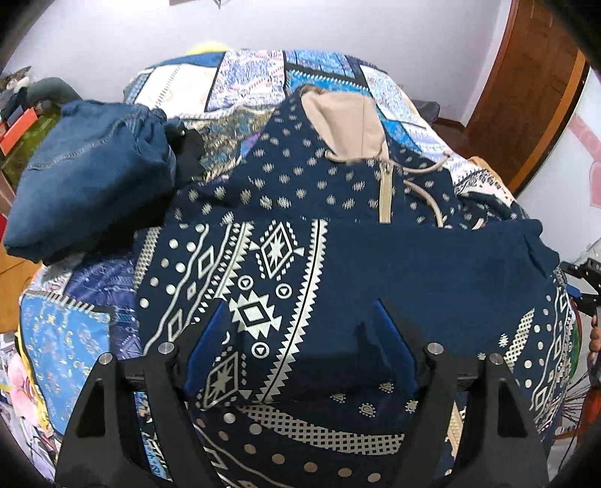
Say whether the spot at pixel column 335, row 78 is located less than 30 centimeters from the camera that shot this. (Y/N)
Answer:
N.
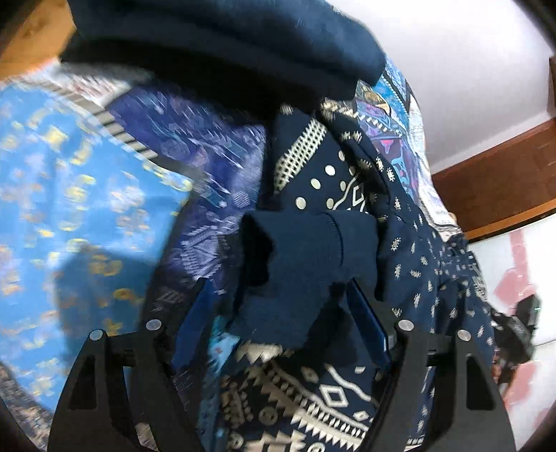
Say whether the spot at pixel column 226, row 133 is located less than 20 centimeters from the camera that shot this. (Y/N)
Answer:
Y.
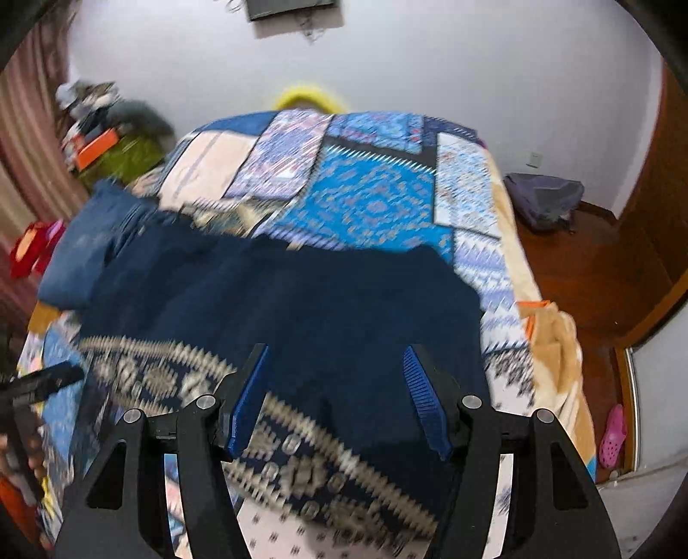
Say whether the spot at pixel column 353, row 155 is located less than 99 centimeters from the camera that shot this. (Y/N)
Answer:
Y.
